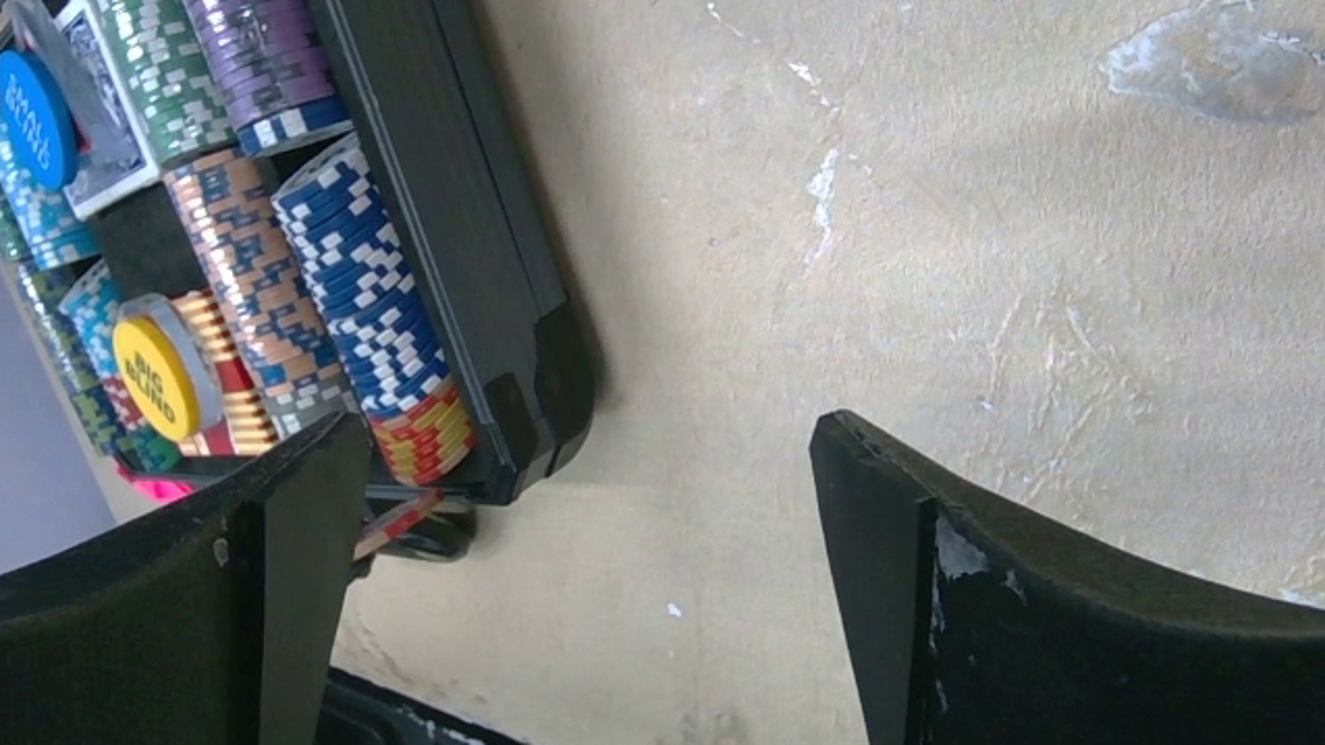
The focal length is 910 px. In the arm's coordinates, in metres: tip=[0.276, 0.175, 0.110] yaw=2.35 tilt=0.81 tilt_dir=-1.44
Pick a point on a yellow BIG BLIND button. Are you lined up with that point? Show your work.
Yellow BIG BLIND button: pixel (156, 372)
Spot straight below the gripper: (858, 261)
Offset right in the picture ≈ -0.227 m
Offset up in the picture ≈ -0.076 m
Picture right, in the arm's axes = (cos(yaw), sin(yaw)) = (cos(2.35), sin(2.35)) = (-0.703, 0.711)
Picture up, in the arm's axes = (-sin(yaw), cos(yaw)) = (-0.711, -0.703)
Move = offset right × picture right + offset up × picture up = -0.227 × (-0.703, 0.711) + (-0.076) × (-0.711, -0.703) = (0.214, -0.108) m
Target = tip + move = (0.276, 0.175) + (0.214, -0.108) = (0.490, 0.067) m
Distance to move = √(0.214² + (-0.108)²) = 0.240 m
Lined up (within 0.02 m)? 0.240 ≥ 0.02, so no
